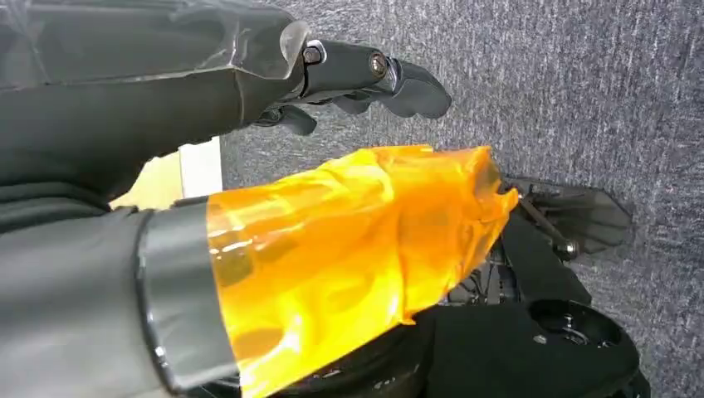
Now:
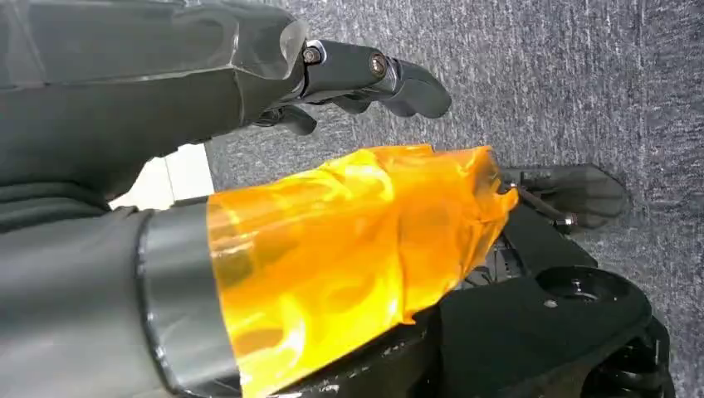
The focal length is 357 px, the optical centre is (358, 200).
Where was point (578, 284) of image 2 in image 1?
[569, 320]
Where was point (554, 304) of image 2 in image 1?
[544, 340]
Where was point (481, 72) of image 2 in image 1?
[511, 75]
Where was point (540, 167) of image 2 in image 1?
[551, 182]
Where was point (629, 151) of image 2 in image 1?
[644, 184]
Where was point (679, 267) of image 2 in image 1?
[666, 306]
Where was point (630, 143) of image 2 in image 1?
[647, 175]
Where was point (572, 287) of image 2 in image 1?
[563, 321]
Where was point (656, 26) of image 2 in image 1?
[702, 61]
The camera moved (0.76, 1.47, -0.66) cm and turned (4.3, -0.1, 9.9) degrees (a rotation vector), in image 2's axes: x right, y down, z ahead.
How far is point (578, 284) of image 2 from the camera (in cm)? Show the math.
Same point in image 1: (569, 320)
Lens distortion: small
Without the rotation = (569, 320) rotated by (-4.3, 0.1, -9.9) degrees = (595, 311)
Disparity in y = 311 − 284 = 27 px
Pixels from centre = 311 − 200 = 111 px
Depth = (focal length × move down − pixels from centre × move ahead) ÷ disparity = (357 × 1.47 − 111 × (-0.66)) ÷ 27 = (524.79 − (-73.26)) ÷ 27 = 598.05 ÷ 27 = 22.1 cm
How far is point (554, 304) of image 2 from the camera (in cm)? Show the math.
Same point in image 1: (544, 340)
Lens distortion: small
Without the rotation = (544, 340) rotated by (-4.3, 0.1, -9.9) degrees = (575, 336)
Disparity in y = 336 − 304 = 32 px
Pixels from centre = 336 − 200 = 136 px
Depth = (focal length × move down − pixels from centre × move ahead) ÷ disparity = (357 × 1.47 − 136 × (-0.66)) ÷ 32 = (524.79 − (-89.76)) ÷ 32 = 614.55 ÷ 32 = 19.2 cm
